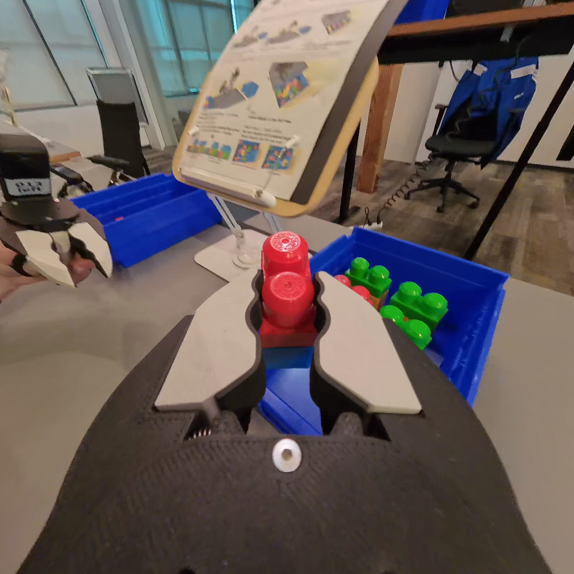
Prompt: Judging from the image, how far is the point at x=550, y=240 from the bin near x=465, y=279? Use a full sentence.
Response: Measured point to point, the point at x=550, y=240 and the bin near x=465, y=279 are 242 cm apart.

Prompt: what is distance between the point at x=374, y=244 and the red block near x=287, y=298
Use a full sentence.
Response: The vector from the point at x=374, y=244 to the red block near x=287, y=298 has a length of 32 cm.

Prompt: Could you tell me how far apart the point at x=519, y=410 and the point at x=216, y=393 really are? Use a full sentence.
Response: Measured point to point, the point at x=519, y=410 and the point at x=216, y=393 are 37 cm apart.

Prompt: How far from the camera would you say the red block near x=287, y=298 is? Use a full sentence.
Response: From the viewpoint of this photo, the red block near x=287, y=298 is 11 cm away.

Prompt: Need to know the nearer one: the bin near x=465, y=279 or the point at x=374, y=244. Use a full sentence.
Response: Of the bin near x=465, y=279 and the point at x=374, y=244, the camera is closer to the bin near x=465, y=279.

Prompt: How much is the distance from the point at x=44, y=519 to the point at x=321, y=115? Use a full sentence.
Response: The actual distance between the point at x=44, y=519 and the point at x=321, y=115 is close to 52 cm.

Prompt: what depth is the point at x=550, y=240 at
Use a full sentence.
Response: By my estimate, the point at x=550, y=240 is 189 cm from the camera.

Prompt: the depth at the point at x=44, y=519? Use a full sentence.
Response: The range from the camera to the point at x=44, y=519 is 22 cm.

